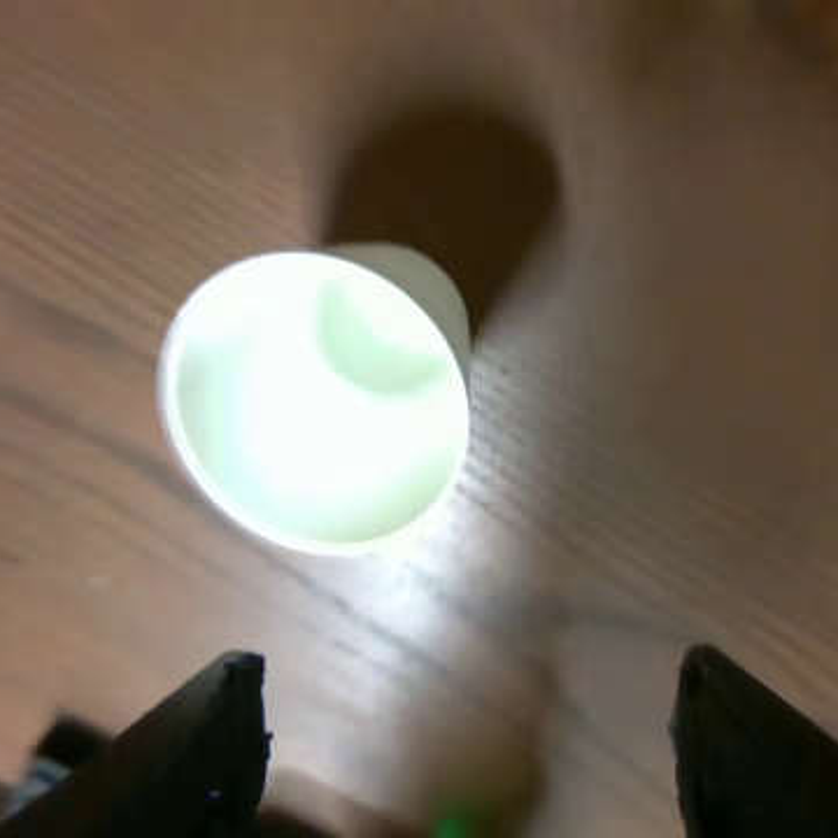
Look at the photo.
the white cup left-right offset ... left by 48 millimetres
depth of the white cup ... 267 millimetres
